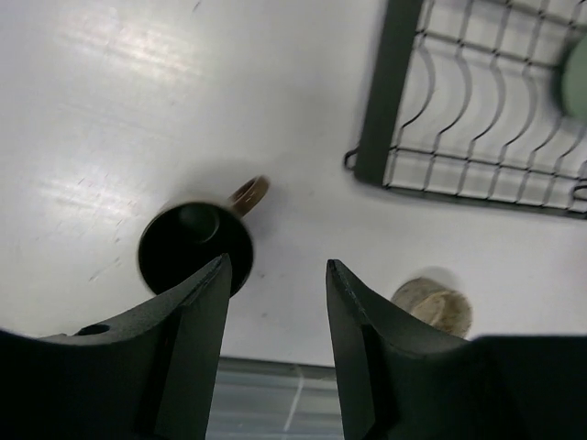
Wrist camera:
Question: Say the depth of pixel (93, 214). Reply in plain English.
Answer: As far as I can tell, pixel (93, 214) is 26.9 centimeters from the camera.

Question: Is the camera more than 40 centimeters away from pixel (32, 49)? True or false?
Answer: False

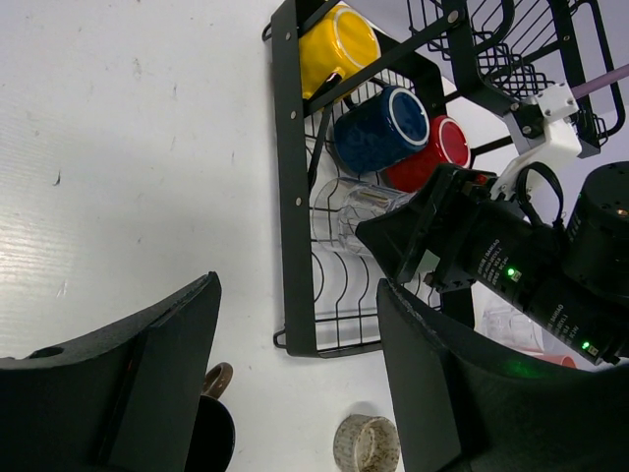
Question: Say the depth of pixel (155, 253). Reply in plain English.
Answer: As far as I can tell, pixel (155, 253) is 35.1 centimeters from the camera.

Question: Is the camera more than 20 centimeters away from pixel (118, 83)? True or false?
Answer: True

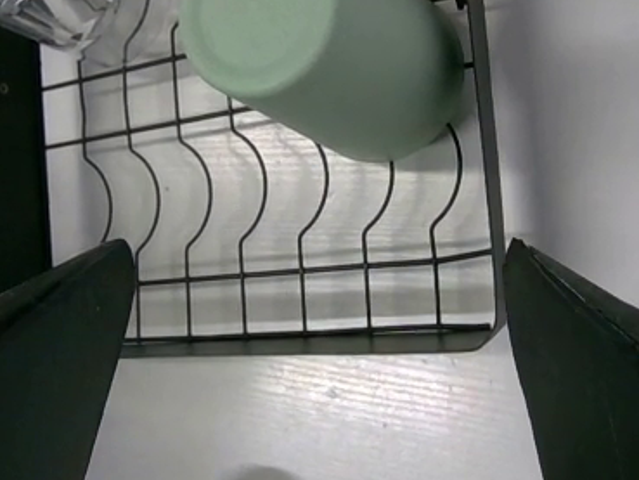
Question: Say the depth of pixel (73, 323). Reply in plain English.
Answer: As far as I can tell, pixel (73, 323) is 12.1 centimeters from the camera.

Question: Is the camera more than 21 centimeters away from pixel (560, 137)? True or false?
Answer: True

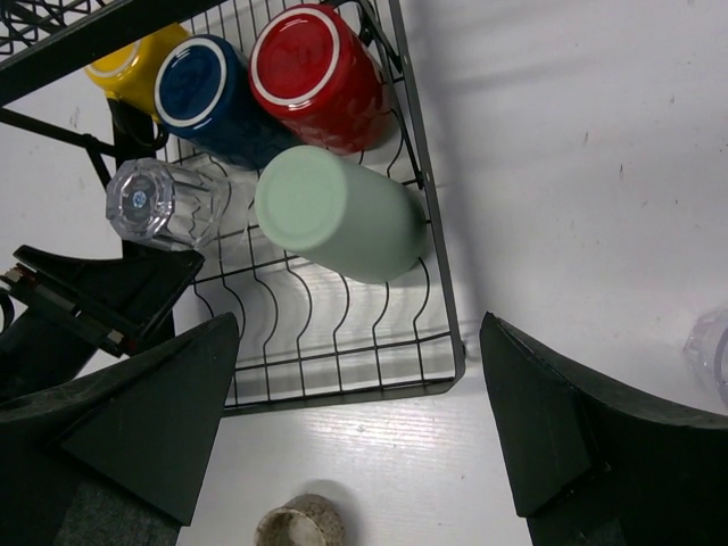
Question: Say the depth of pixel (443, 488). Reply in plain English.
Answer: As far as I can tell, pixel (443, 488) is 36.3 centimeters from the camera.

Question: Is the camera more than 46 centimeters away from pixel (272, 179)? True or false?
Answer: False

